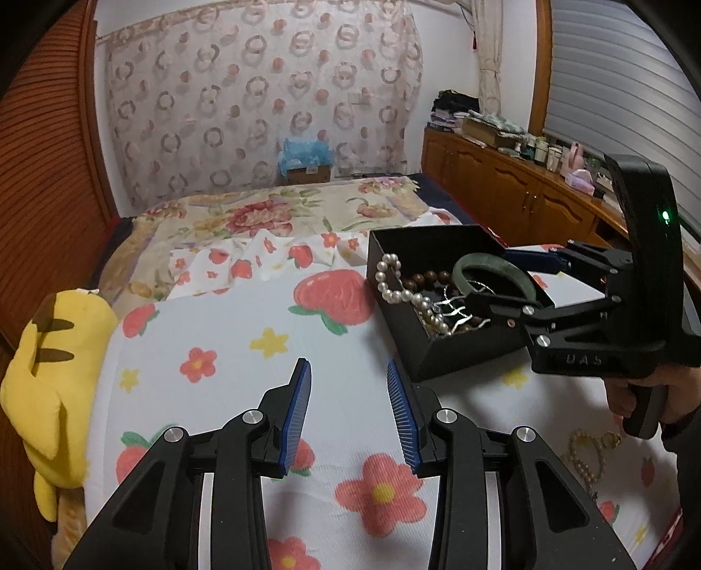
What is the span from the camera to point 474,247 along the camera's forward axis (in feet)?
0.882

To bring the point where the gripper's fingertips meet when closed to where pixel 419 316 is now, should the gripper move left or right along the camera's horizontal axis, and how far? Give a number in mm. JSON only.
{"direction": "right", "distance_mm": 45}

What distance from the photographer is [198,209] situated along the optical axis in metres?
1.005

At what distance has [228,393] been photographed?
181 millimetres

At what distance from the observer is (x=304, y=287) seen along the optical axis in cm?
26.7

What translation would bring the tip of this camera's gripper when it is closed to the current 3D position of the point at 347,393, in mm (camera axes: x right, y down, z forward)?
(-2, 34, 57)

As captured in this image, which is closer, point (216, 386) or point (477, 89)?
point (216, 386)

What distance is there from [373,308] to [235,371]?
0.134 m

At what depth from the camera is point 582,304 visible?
0.111m

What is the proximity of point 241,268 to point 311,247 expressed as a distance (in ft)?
0.749

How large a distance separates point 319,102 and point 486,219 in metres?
1.405

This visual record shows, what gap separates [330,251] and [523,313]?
26.00 inches

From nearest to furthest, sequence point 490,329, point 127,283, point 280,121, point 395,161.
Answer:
1. point 490,329
2. point 127,283
3. point 280,121
4. point 395,161

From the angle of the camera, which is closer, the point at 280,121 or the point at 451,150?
the point at 280,121

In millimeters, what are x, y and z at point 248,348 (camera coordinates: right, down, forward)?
(-85, 42, 212)

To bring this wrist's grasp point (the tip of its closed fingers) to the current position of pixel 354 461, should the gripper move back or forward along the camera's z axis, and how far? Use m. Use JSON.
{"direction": "forward", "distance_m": 0.021}

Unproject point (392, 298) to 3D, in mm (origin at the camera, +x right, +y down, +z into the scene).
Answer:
(29, 0, 181)

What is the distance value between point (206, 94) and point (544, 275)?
6.581 feet

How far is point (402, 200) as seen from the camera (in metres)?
1.141

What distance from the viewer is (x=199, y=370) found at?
0.193m

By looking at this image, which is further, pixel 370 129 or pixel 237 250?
pixel 370 129

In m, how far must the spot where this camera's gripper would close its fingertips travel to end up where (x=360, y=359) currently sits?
0.080

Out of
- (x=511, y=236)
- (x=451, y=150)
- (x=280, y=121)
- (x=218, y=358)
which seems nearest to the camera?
(x=218, y=358)

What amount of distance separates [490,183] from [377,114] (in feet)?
3.176

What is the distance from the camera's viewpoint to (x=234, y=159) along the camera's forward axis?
1598mm

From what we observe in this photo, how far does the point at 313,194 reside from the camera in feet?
3.722

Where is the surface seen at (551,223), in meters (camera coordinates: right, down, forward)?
(1.034, -0.385, 1.065)
